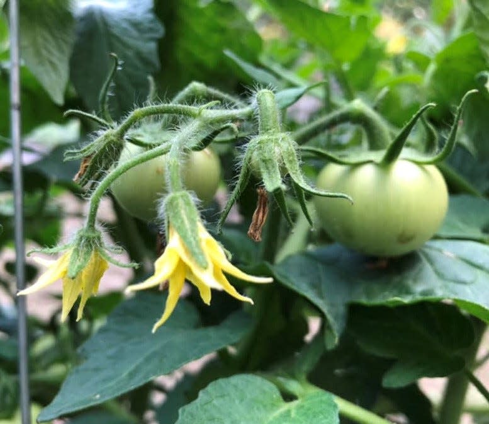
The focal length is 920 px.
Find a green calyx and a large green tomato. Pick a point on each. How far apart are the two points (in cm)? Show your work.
Green calyx: pixel (401, 142), depth ≈ 18.0 cm
Large green tomato: pixel (382, 205), depth ≈ 18.6 cm
Difference across the image ≈ 1.3 cm
Depth difference = 18.6 − 18.0 = 0.6 cm
Distance = √(difference across the image² + depth difference²) = √(1.3² + 0.6²) = 1.4 cm
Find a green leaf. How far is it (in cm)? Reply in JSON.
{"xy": [138, 351], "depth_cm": 19.0}
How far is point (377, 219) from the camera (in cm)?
18.7
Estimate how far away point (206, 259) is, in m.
0.14
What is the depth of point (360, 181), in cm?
18.8
